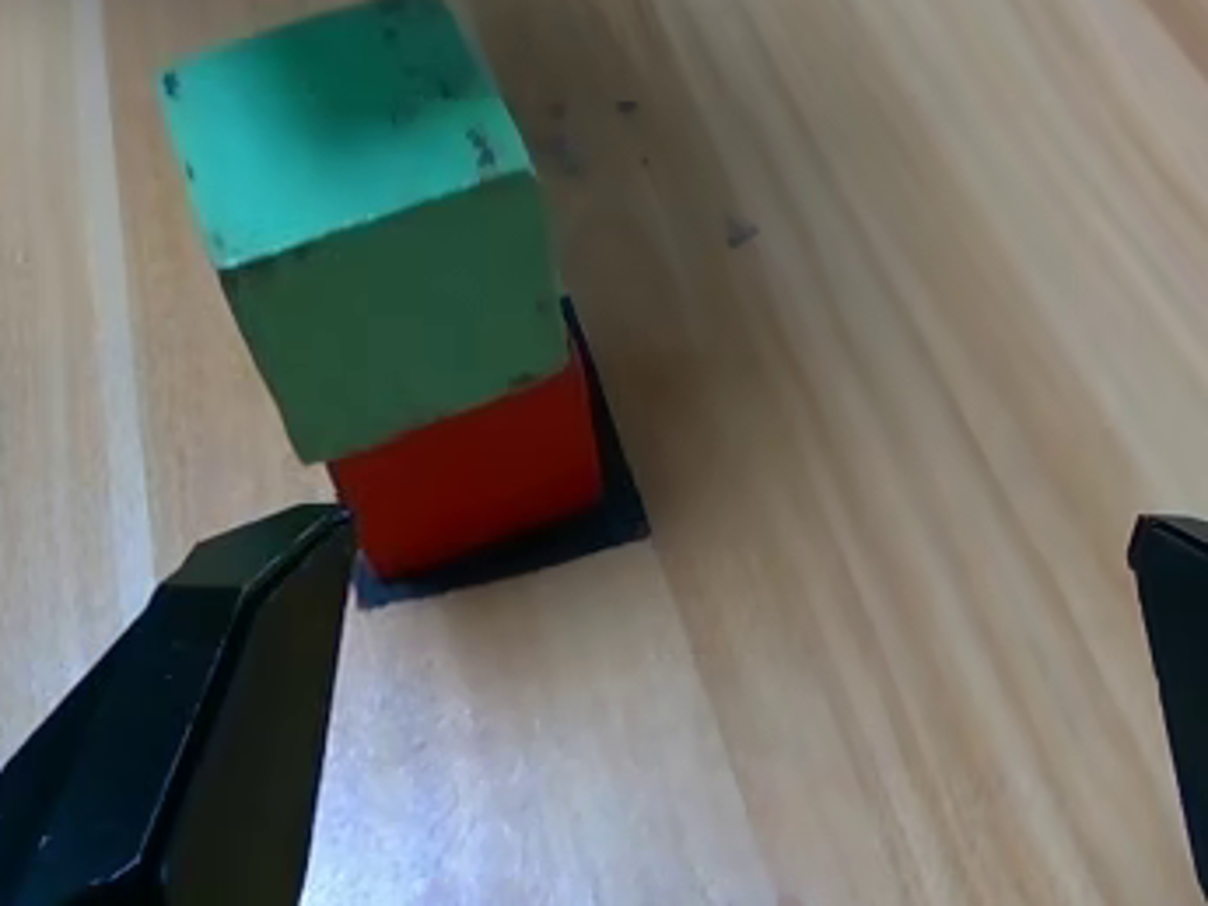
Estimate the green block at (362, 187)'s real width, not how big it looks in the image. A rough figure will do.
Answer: Close to 4 cm.
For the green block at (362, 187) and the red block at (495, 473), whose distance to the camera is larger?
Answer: The red block, by depth.
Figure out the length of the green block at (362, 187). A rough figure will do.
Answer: Looks like 5 cm.
